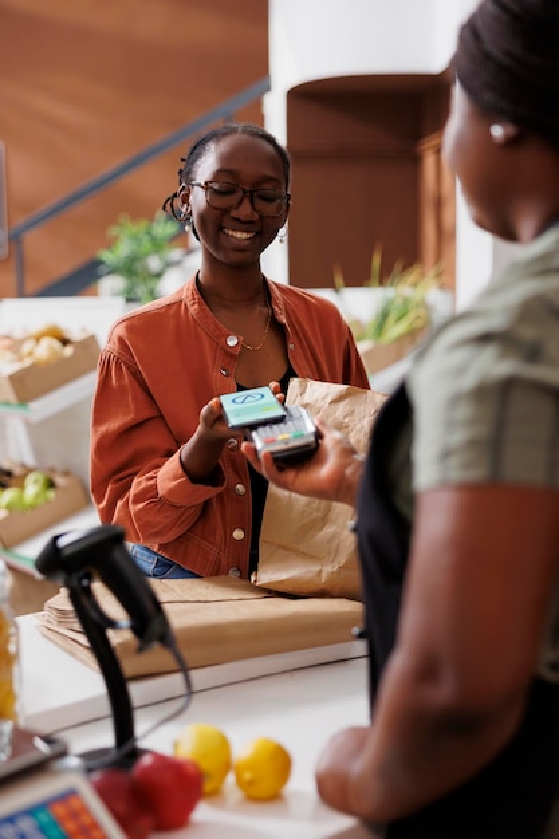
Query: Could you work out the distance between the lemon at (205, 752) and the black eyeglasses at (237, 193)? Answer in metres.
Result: 0.96 m
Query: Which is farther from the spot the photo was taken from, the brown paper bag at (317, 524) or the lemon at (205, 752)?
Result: the brown paper bag
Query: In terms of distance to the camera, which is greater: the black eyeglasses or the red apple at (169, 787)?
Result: the black eyeglasses
